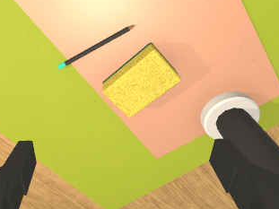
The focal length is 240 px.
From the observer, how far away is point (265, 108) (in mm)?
447

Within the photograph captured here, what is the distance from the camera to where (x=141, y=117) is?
424mm

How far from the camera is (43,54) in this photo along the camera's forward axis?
0.34m

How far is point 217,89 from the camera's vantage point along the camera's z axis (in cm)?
41.2

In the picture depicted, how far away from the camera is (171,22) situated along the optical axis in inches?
13.40

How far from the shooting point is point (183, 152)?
0.48 m
